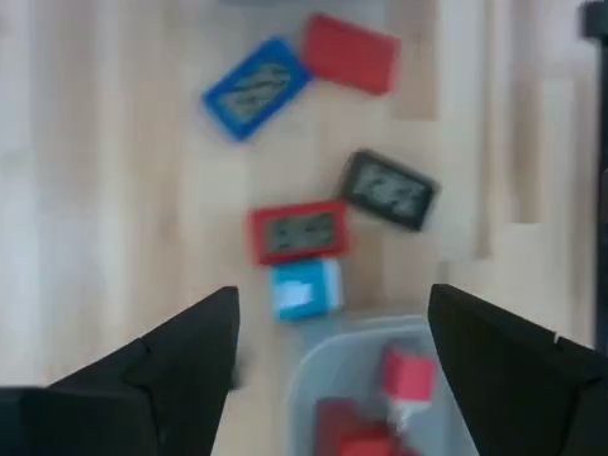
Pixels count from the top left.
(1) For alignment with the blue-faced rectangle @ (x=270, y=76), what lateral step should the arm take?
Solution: 3.1 cm left.
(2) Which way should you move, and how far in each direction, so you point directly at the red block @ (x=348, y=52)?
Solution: 1.9 cm right; 7.4 cm up.
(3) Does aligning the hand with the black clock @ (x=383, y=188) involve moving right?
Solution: Yes.
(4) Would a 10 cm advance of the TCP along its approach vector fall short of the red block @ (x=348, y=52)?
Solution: Yes.
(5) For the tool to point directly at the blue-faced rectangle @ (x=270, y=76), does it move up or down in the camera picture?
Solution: Up.
